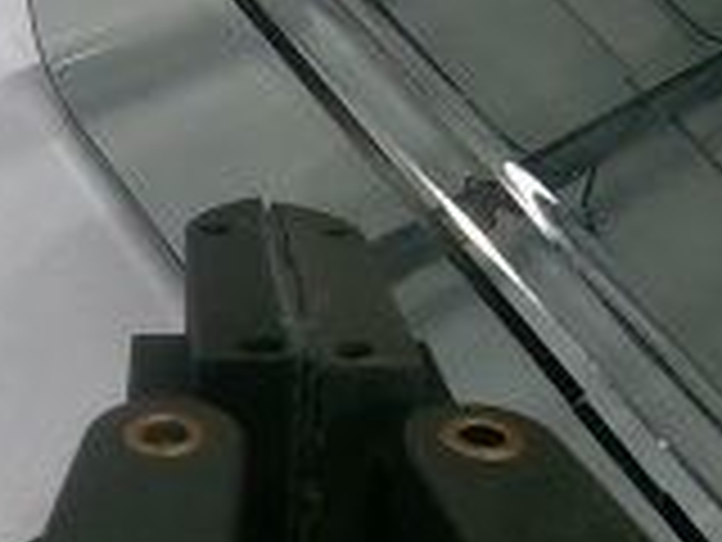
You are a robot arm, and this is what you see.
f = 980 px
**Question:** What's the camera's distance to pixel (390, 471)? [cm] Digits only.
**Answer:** 8.0

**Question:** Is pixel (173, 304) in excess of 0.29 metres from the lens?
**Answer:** No

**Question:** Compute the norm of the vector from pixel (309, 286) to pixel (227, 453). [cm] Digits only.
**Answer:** 2.5

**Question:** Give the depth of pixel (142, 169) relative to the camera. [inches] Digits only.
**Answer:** 5.2

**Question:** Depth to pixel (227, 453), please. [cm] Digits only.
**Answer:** 7.4

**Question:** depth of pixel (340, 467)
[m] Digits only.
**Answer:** 0.084

